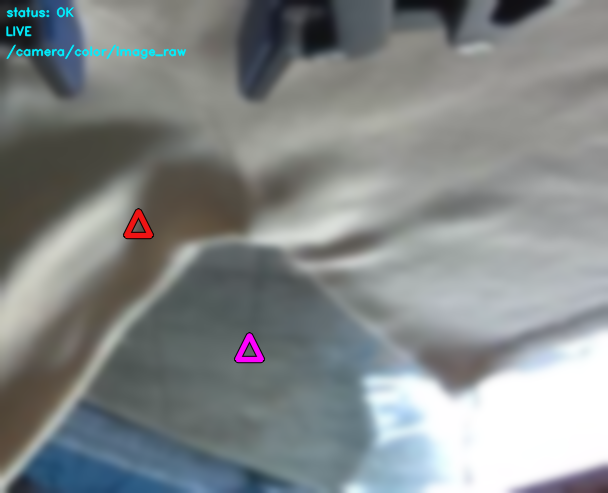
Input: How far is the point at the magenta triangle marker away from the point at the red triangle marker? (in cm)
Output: 14.2
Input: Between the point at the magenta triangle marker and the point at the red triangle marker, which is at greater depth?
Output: point at the magenta triangle marker
